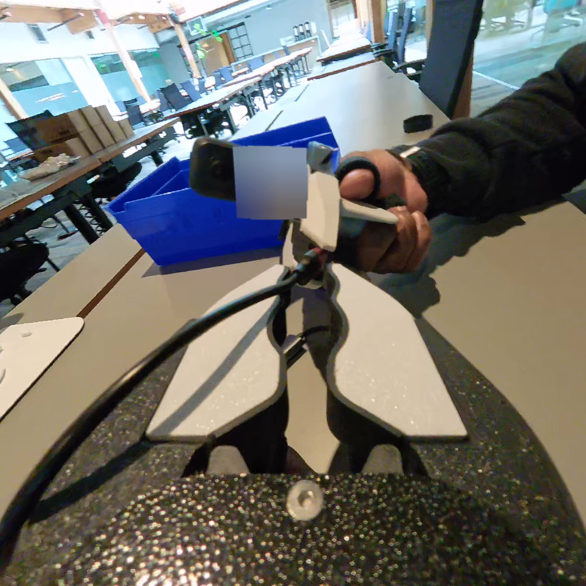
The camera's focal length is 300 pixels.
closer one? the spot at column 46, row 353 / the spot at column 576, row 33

the spot at column 46, row 353

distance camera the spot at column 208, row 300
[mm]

roughly 361 mm

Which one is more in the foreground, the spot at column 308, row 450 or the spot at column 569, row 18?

the spot at column 308, row 450

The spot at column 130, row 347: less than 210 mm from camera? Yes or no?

no

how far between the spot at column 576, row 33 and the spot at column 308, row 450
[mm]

roughly 4735 mm

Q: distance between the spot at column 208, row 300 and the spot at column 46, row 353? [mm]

roughly 192 mm

